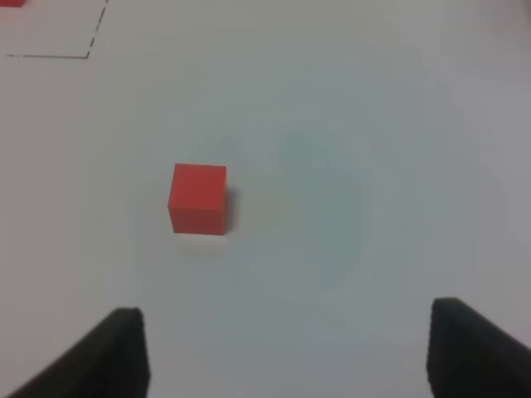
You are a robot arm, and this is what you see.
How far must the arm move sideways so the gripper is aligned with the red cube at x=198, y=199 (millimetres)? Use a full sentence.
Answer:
Seen from the wrist camera, the red cube at x=198, y=199 is offset from the fingertips by 53 millimetres to the left.
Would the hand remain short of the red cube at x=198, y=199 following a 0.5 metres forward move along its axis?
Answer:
No
